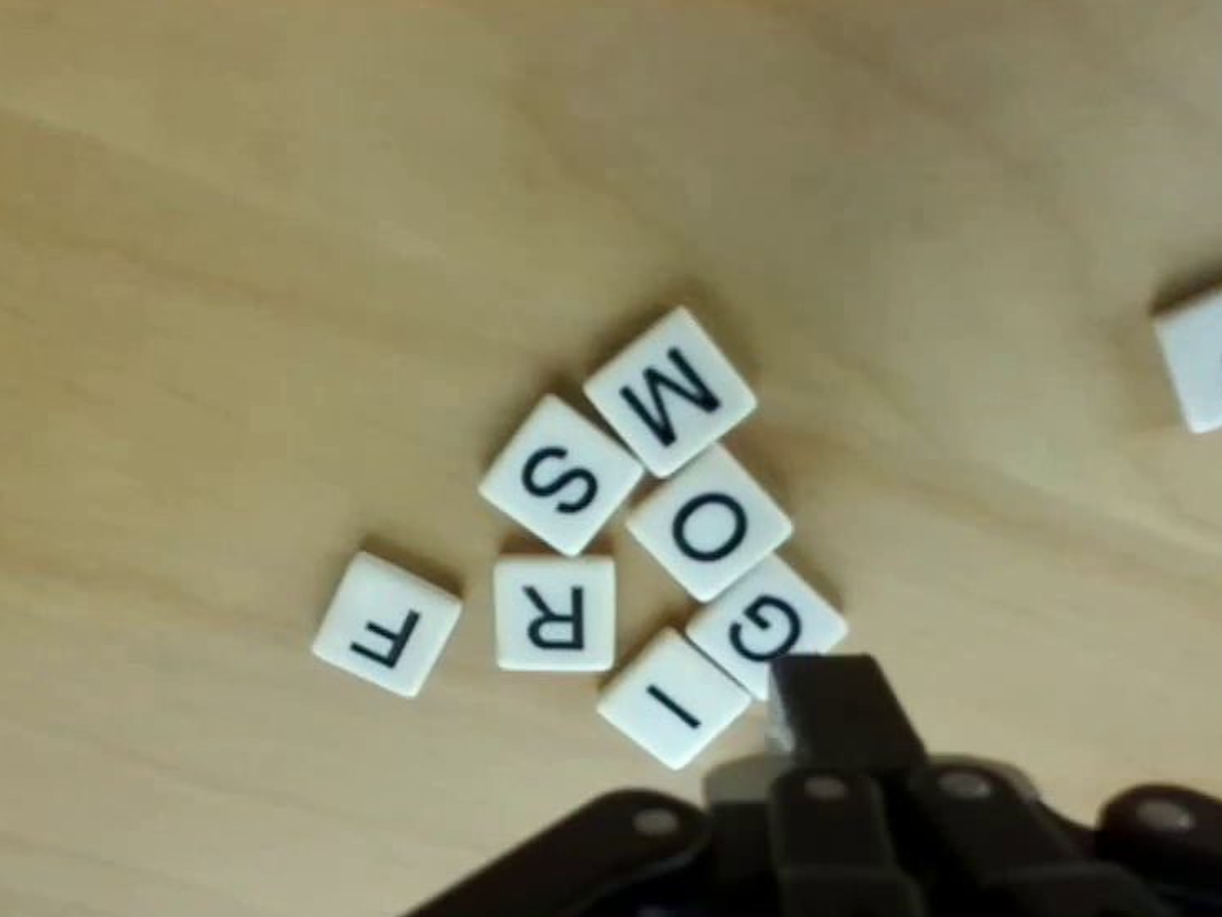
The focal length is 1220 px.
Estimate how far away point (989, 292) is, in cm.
17.1
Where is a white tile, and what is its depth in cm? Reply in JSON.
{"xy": [667, 393], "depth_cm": 17.3}
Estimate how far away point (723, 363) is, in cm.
17.1
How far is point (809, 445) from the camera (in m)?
0.181
